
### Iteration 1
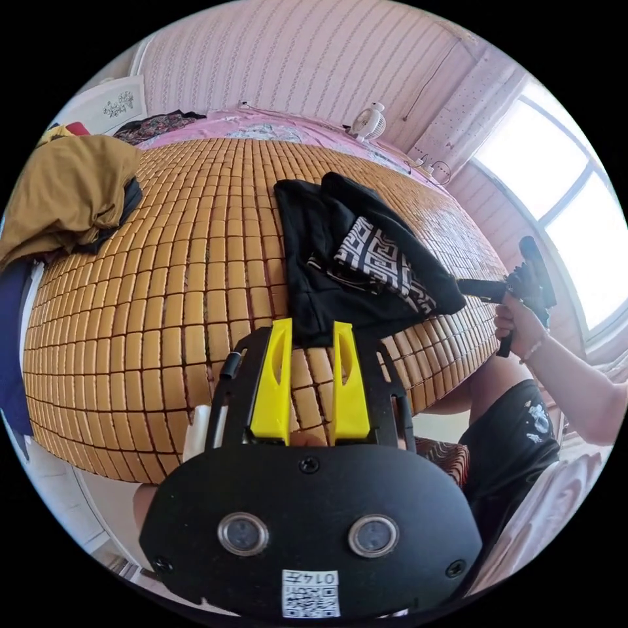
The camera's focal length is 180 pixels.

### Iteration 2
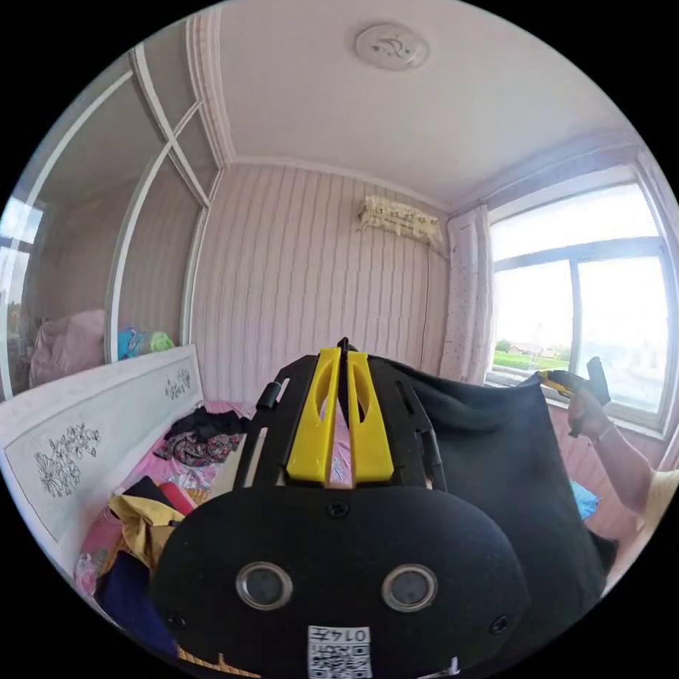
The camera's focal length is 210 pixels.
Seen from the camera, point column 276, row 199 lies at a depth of 166.5 cm.
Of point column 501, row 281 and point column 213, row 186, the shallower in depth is point column 213, row 186.
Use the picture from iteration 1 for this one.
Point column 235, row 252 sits 23.4 cm from the camera.
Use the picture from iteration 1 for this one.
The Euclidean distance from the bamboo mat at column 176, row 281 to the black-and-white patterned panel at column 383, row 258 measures 30.1 cm.
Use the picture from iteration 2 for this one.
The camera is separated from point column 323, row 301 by 192.5 cm.
